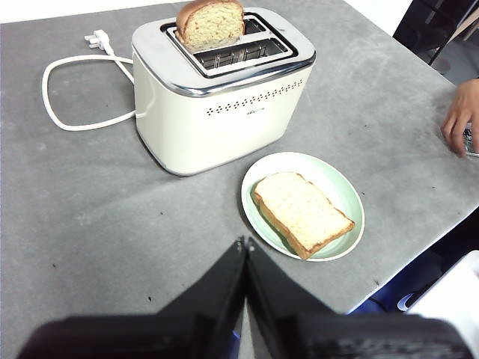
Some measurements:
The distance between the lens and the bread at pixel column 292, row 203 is 0.528 meters.
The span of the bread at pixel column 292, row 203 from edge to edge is 0.140 meters.
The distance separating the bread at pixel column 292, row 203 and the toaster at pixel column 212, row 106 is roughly 0.203 meters.
